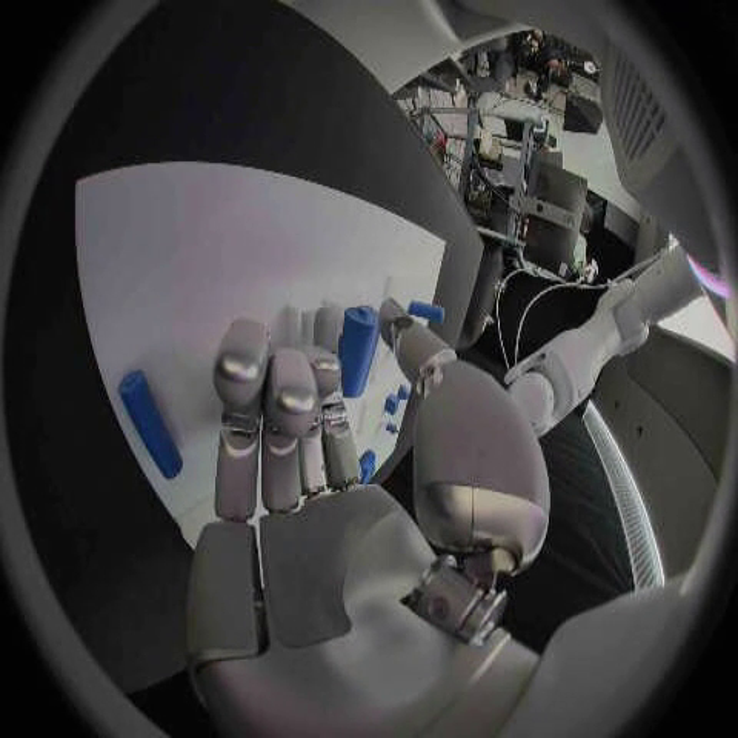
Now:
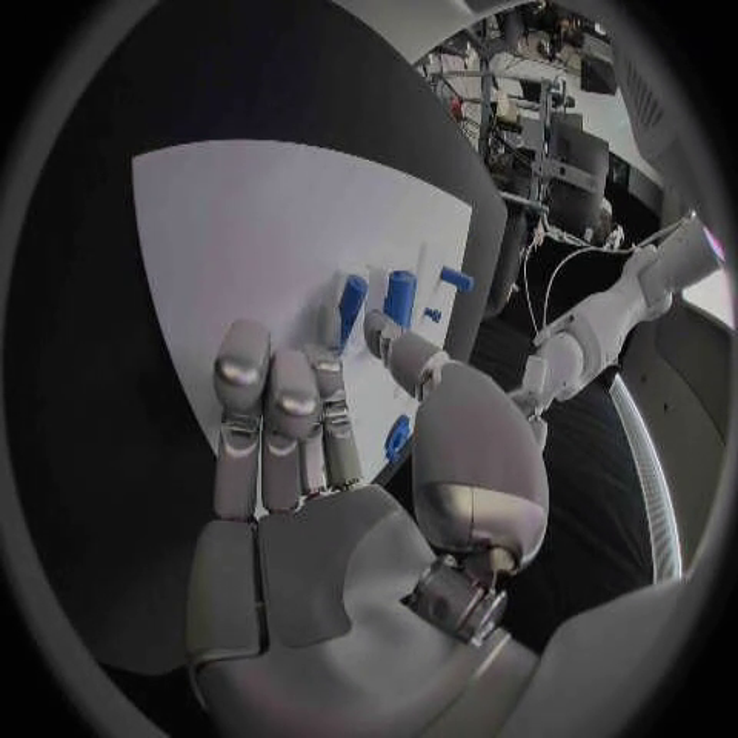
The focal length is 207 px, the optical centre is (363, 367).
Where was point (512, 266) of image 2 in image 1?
[488, 299]
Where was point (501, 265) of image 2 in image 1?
[477, 297]
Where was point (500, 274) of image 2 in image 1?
[476, 305]
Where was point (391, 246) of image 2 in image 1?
[357, 279]
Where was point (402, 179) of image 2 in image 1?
[372, 211]
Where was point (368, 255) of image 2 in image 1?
[332, 288]
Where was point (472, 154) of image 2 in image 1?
[448, 187]
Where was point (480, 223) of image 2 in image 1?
[454, 257]
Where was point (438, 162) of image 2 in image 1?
[413, 195]
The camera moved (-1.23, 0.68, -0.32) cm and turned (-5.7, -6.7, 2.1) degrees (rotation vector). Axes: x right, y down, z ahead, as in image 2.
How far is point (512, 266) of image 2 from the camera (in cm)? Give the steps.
Match in image 1: (488, 299)
Lens distortion: too large to triangulate
Depth ≈ 120.0 cm
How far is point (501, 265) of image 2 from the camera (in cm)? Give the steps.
Match in image 1: (477, 297)
Lens distortion: too large to triangulate
Depth ≈ 118.5 cm
